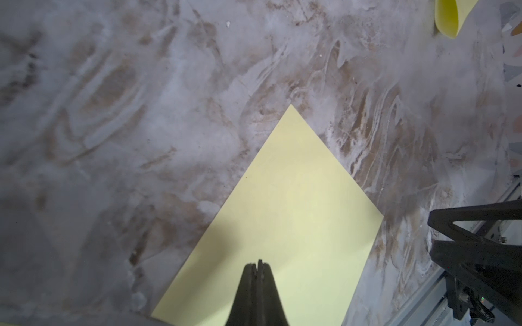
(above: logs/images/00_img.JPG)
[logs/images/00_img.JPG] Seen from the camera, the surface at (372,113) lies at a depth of 17.5 centimetres.
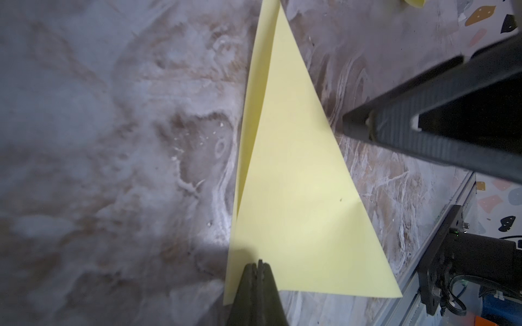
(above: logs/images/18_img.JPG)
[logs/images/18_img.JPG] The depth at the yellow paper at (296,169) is 11.1 centimetres.
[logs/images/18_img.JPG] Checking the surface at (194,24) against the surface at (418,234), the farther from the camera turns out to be the surface at (418,234).
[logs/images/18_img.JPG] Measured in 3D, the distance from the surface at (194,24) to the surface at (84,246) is 9.2 centimetres.
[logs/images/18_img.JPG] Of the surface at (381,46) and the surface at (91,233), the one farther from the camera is the surface at (381,46).
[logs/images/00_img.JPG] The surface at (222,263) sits 10.9 centimetres from the camera.
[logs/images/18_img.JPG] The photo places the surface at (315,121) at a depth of 12.2 centimetres.
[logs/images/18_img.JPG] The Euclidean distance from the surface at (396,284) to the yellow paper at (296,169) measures 19.2 centimetres.
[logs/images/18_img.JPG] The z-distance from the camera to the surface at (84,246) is 6.2 centimetres.
